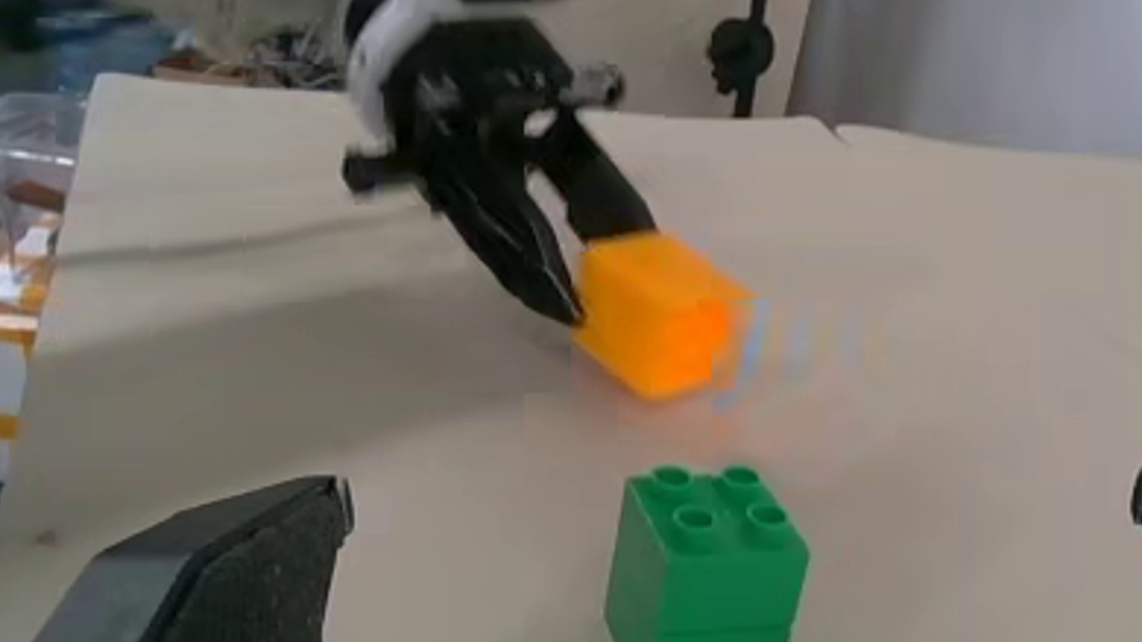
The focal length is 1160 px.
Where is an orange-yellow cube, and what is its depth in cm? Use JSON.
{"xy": [663, 321], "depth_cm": 33.7}
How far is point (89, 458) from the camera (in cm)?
29.3
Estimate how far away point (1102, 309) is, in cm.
51.8
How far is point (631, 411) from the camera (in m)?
0.357
